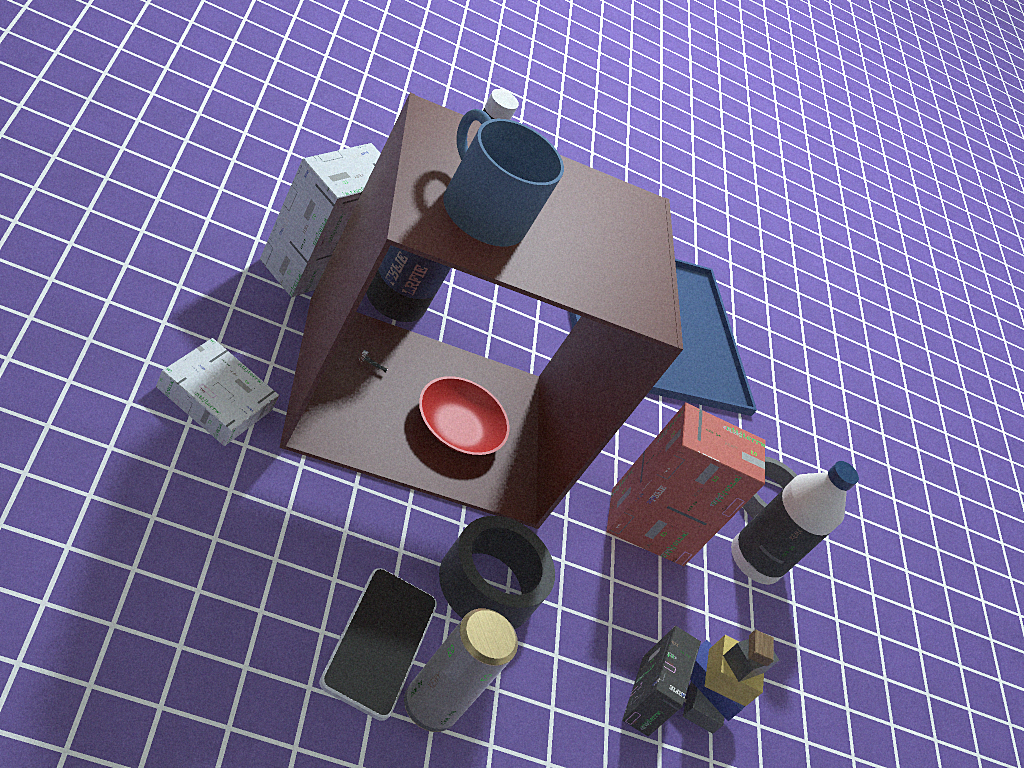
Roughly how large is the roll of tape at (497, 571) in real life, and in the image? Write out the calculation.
Real size ~ 11.2 cm
Endpoints: (460, 615), (532, 532)
Size in the image = sqrt((532 - 460)**2 + (615 - 532)**2) = 110 px
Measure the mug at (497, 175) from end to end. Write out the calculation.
Real size ~ 11.2 cm
Endpoints: (468, 234), (523, 124)
Size in the image = sqrt((523 - 468)**2 + (234 - 124)**2) = 123 px
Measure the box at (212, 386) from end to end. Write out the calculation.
Real size ~ 9.6 cm
Endpoints: (181, 359), (254, 423)
Size in the image = sqrt((254 - 181)**2 + (423 - 359)**2) = 97 px
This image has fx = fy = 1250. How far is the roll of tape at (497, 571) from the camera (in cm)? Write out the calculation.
Distance from the camera = focal length * real size / size in the image = 1250 * 11.2 / 110 = 127.3 cm
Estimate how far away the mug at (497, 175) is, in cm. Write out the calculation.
Distance from the camera = focal length * real size / size in the image = 1250 * 11.2 / 123 = 113.8 cm
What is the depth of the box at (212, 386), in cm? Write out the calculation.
Distance from the camera = focal length * real size / size in the image = 1250 * 9.6 / 97 = 123.7 cm
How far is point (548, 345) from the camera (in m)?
1.528
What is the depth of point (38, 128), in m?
1.383
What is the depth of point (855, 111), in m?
2.353
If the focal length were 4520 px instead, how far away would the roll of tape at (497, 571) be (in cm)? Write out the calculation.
Distance from the camera = focal length * real size / size in the image = 4520 * 11.2 / 110 = 460.2 cm
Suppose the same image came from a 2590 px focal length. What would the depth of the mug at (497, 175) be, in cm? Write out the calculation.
Distance from the camera = focal length * real size / size in the image = 2590 * 11.2 / 123 = 235.8 cm
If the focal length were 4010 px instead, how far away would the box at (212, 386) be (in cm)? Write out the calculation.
Distance from the camera = focal length * real size / size in the image = 4010 * 9.6 / 97 = 396.9 cm
